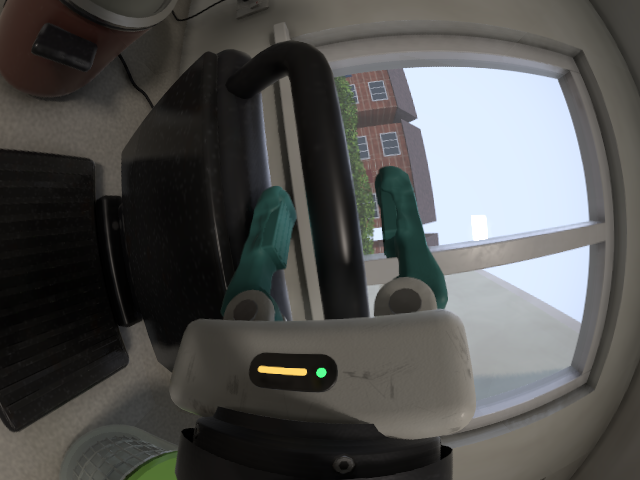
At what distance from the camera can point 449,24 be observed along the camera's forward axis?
321 millimetres

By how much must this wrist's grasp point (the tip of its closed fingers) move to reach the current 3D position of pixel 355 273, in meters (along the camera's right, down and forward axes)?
(0.008, 0.037, -0.021)

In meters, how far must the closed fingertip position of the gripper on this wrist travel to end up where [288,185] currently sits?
0.304

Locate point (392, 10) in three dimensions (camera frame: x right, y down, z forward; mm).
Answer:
(151, -479, 331)

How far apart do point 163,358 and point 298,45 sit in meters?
0.317

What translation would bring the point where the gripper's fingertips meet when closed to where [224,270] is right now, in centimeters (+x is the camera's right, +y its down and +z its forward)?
(-6.0, 4.0, 0.8)

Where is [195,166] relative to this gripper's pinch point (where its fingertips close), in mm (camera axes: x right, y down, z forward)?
(-81, -22, 8)

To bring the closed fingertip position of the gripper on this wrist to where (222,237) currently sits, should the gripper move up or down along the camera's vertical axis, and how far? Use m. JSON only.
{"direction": "down", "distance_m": 0.021}

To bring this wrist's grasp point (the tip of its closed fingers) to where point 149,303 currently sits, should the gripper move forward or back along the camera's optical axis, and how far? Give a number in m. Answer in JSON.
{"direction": "forward", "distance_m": 0.086}

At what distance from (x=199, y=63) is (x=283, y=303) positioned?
0.572 ft

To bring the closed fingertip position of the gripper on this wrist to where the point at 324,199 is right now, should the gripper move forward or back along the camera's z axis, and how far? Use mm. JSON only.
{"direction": "back", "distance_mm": 24}

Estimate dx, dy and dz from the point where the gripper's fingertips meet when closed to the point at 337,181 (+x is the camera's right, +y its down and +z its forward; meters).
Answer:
(0.000, -0.001, -0.024)

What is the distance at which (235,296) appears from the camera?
8.1 centimetres

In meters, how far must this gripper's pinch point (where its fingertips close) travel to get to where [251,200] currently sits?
0.050

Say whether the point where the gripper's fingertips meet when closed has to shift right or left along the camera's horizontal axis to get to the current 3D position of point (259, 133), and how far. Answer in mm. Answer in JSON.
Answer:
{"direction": "left", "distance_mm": 46}

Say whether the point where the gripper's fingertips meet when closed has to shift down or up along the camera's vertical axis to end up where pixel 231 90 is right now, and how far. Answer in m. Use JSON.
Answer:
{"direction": "up", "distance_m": 0.072}

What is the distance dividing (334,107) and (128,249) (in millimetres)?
274

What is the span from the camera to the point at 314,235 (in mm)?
103

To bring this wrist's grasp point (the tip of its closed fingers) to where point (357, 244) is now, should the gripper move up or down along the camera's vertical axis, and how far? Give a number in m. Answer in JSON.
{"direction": "down", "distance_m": 0.024}

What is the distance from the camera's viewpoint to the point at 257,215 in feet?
0.368
